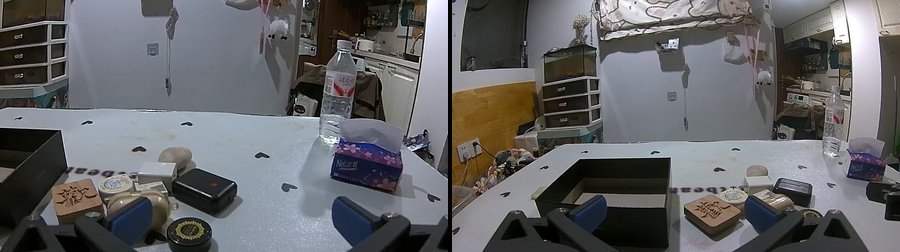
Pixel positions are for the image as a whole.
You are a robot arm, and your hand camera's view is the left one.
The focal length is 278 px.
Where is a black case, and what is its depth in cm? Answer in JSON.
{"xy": [204, 190], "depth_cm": 34.7}
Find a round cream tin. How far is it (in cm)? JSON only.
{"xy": [114, 185], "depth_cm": 34.6}
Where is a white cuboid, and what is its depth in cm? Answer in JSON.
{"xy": [157, 171], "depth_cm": 37.6}
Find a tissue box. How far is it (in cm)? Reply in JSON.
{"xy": [368, 165], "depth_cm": 40.6}
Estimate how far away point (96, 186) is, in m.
0.367
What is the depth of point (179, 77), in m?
1.259
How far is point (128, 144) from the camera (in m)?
0.519
